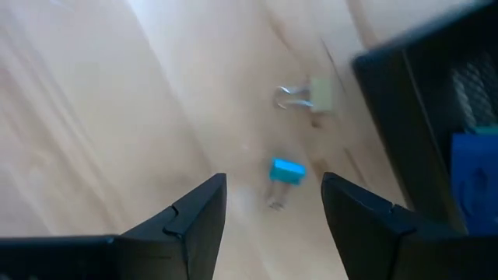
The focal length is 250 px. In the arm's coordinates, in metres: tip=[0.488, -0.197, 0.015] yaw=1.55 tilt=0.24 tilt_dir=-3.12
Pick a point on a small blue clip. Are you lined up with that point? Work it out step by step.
Small blue clip: at (286, 171)
Going straight down, the gripper lands at: (276, 177)
Offset right in the image ≈ 0.005 m
Offset up in the image ≈ 0.003 m
Image right, in the arm's axes = (cos(yaw), sin(yaw)) = (cos(1.55), sin(1.55)) = (0.021, 1.000)
Image up, in the arm's axes = (-sin(yaw), cos(yaw)) = (-1.000, 0.021)
Move = offset right × image right + offset up × image up = 0.005 × (0.021, 1.000) + 0.003 × (-1.000, 0.021) = (-0.003, 0.005) m
New position = tip + move = (0.488, -0.197) + (-0.003, 0.005) = (0.485, -0.192) m
Distance to move = √((-0.003)² + 0.005²) = 0.006 m
Lined up (within 0.02 m)? 0.006 < 0.02, so yes
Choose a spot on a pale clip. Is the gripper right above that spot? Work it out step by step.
Pale clip: at (310, 94)
Going straight down, the gripper lands at: (276, 177)
Offset right in the image ≈ 0.014 m
Offset up in the image ≈ 0.038 m
Image right, in the arm's axes = (cos(yaw), sin(yaw)) = (cos(1.55), sin(1.55)) = (0.021, 1.000)
Image up, in the arm's axes = (-sin(yaw), cos(yaw)) = (-1.000, 0.021)
Move = offset right × image right + offset up × image up = 0.014 × (0.021, 1.000) + 0.038 × (-1.000, 0.021) = (-0.038, 0.015) m
New position = tip + move = (0.488, -0.197) + (-0.038, 0.015) = (0.450, -0.182) m
Distance to move = √((-0.038)² + 0.015²) = 0.041 m
Lined up (within 0.02 m)? 0.041 ≥ 0.02, so no
